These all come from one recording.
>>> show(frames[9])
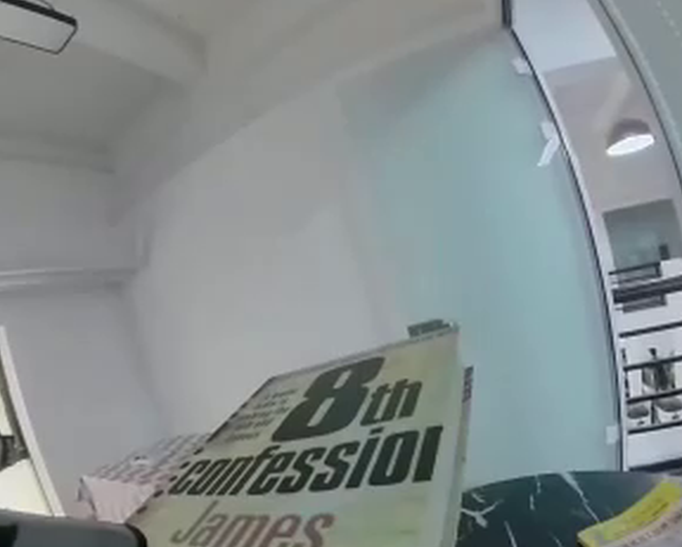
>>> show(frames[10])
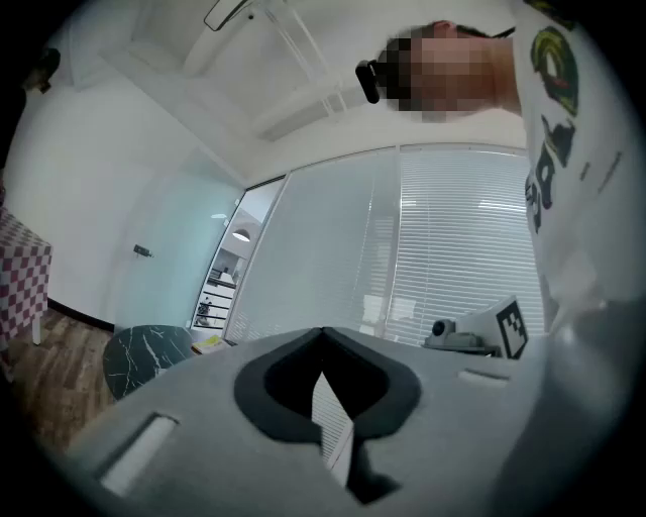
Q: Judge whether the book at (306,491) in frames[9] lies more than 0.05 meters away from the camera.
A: Yes.
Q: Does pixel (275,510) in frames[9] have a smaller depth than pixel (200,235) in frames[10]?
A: Yes.
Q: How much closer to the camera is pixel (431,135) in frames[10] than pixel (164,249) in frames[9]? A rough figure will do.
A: 1.6 meters.
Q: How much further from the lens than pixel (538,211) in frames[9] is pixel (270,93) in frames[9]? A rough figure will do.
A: 0.6 meters.
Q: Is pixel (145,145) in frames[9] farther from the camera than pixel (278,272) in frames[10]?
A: Yes.
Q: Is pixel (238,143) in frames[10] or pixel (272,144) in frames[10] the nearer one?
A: Pixel (238,143) in frames[10].
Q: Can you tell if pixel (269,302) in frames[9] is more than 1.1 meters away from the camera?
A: Yes.
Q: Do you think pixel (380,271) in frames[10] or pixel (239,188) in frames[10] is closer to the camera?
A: Pixel (380,271) in frames[10].
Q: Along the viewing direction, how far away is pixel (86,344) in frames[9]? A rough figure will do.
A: 2.2 meters.
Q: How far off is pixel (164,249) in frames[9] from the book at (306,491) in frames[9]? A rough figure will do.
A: 2.7 meters.
